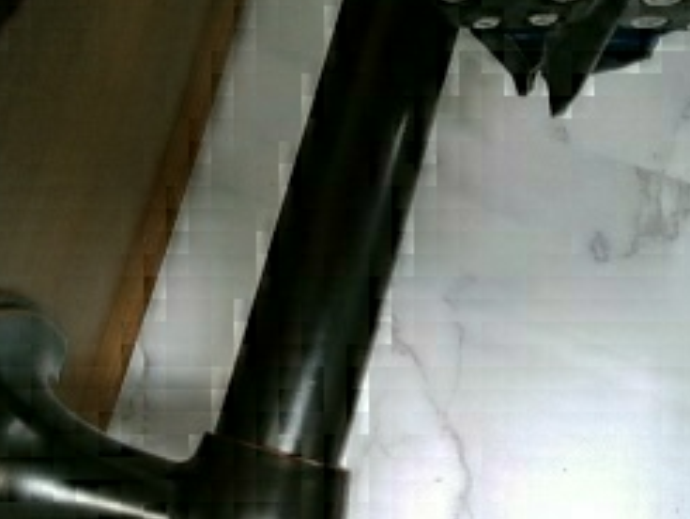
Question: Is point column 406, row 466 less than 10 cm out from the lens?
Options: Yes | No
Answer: No

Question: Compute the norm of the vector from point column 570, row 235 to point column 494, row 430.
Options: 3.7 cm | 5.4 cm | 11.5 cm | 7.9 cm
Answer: 5.4 cm

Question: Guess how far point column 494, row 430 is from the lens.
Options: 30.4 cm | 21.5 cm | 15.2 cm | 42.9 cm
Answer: 21.5 cm

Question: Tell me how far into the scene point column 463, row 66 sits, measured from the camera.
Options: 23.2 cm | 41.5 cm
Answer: 23.2 cm

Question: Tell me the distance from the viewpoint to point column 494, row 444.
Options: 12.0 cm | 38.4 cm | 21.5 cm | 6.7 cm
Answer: 21.5 cm

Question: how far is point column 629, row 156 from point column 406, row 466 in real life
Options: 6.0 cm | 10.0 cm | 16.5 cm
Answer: 10.0 cm

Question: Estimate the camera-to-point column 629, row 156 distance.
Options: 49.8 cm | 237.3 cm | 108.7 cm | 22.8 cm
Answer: 22.8 cm

